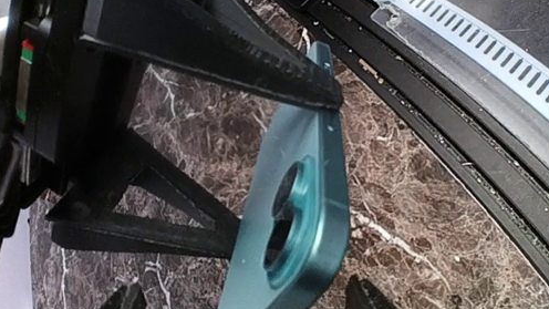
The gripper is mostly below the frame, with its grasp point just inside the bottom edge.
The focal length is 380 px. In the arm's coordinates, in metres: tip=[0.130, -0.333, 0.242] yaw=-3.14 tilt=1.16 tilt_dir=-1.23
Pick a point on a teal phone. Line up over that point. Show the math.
Teal phone: at (293, 233)
Going straight down, the gripper lands at: (245, 302)
Offset right in the picture ~ 0.025 m
Offset up in the picture ~ 0.012 m
Picture right, in the arm's axes = (cos(yaw), sin(yaw)) = (cos(-3.14), sin(-3.14)) = (-1.000, -0.002)
Picture up, in the arm's axes = (-sin(yaw), cos(yaw)) = (0.002, -1.000)
Move = offset right * picture right + offset up * picture up = 0.025 * (-1.000, -0.002) + 0.012 * (0.002, -1.000) = (-0.025, -0.012) m
New position = tip + move = (0.130, -0.333) + (-0.025, -0.012) = (0.105, -0.345) m
Distance to move = sqrt((-0.025)**2 + (-0.012)**2) = 0.028 m
Lined up before the move (within 0.02 m)? 0.028 >= 0.02, so no
